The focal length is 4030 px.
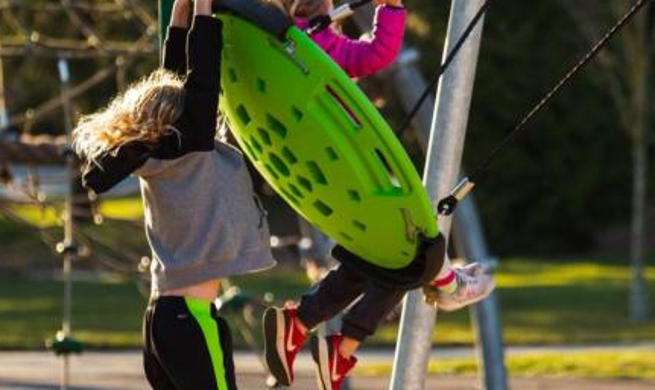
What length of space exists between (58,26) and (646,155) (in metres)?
13.2

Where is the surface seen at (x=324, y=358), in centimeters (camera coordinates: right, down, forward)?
(-1, 42, 1036)

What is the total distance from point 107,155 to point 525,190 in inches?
1744

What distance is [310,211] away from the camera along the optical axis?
962cm

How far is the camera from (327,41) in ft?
35.0

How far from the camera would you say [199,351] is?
33.7ft

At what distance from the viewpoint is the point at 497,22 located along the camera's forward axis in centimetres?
5300

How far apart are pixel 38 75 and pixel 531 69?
12.5 meters

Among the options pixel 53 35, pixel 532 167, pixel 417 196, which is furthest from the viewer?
pixel 53 35

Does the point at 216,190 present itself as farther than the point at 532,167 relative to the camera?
No

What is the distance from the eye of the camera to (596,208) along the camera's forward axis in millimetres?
54874

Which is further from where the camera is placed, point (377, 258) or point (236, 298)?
point (236, 298)

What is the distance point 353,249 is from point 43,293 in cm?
3637

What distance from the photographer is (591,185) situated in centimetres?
5379

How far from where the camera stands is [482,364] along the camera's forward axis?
2298 cm

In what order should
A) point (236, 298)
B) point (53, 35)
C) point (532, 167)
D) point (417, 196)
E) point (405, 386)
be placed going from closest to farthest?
point (417, 196) < point (405, 386) < point (236, 298) < point (532, 167) < point (53, 35)

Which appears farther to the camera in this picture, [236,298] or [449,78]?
[236,298]

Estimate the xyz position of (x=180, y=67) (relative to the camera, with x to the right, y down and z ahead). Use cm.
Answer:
(-37, -32, 1026)

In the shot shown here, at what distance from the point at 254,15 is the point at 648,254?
45.2 meters

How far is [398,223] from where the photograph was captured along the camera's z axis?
31.2 feet

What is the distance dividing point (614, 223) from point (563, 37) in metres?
3.91

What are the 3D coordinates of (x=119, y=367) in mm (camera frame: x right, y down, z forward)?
(-1524, 1269, 29550)

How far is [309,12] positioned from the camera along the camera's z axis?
990cm
